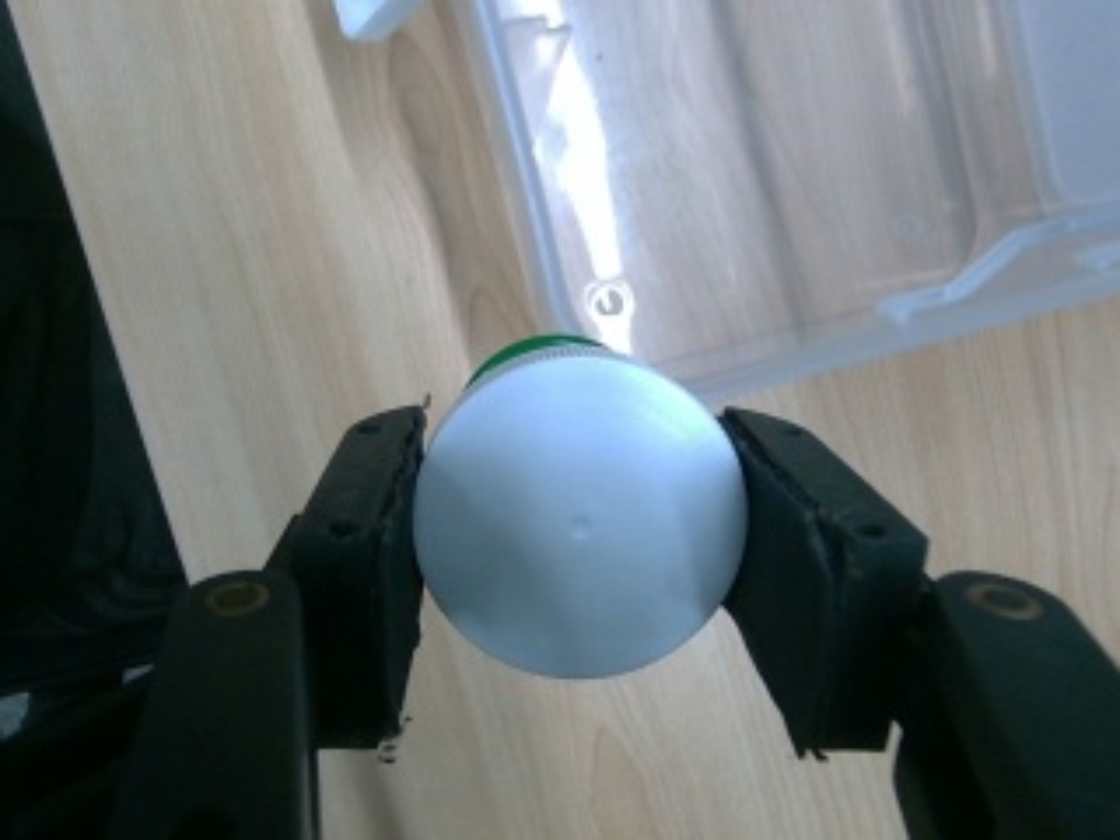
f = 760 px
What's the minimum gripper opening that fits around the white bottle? My estimate is 3.8 cm.
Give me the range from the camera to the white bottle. Depth: 8.5 cm.
